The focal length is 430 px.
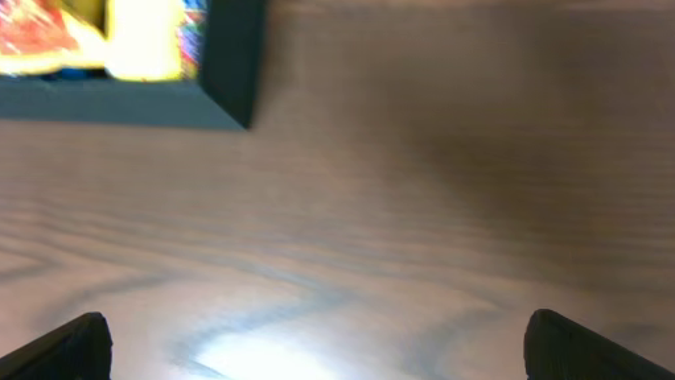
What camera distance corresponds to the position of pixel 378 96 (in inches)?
10.55

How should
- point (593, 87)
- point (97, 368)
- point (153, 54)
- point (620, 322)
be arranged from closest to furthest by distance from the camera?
point (97, 368) → point (153, 54) → point (620, 322) → point (593, 87)

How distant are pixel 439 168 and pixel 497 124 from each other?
0.043m

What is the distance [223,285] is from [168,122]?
10.7cm

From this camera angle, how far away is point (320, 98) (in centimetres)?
27.2

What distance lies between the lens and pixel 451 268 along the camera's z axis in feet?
0.812

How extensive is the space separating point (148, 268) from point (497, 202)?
21.6cm

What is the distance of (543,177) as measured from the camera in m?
0.251

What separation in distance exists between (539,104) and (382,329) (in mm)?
160

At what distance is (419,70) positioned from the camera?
26.8cm

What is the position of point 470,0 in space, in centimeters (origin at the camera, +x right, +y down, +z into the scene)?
(8.3, -11.9, 27.2)

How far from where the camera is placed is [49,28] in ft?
0.644

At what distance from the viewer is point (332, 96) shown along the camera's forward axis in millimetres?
271

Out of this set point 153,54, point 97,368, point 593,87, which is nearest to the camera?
point 97,368

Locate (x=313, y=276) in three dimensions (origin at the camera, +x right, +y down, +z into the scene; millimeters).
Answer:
(-14, 51, 254)

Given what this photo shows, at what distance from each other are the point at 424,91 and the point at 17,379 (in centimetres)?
24.3

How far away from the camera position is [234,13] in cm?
23.3

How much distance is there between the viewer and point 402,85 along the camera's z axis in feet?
0.878

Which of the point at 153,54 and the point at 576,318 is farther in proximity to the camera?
the point at 576,318

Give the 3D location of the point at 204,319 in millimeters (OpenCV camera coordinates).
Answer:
(-81, 79, 256)

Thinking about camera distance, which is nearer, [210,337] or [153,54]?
[153,54]

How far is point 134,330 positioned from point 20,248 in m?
0.101
